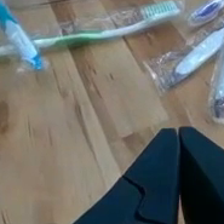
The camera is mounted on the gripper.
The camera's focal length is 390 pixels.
(1) So is the surface at x=85, y=196 further from the camera than 10 centimeters, would you say? (Y/N)
Solution: Y
(2) camera to the surface at x=170, y=73 longer than camera to the surface at x=205, y=0? (Y/N)
Solution: N
(3) Estimate the distance between the camera and the surface at x=92, y=159.
Solution: around 24.4 centimeters
(4) which one closer to camera, the surface at x=154, y=181 or the surface at x=103, y=65?
Solution: the surface at x=154, y=181
(5) Report the depth value at the surface at x=22, y=201.
Solution: around 23.5 centimeters
(6) Please estimate how far the surface at x=205, y=0 lies from the surface at x=85, y=196.
Solution: around 19.9 centimeters
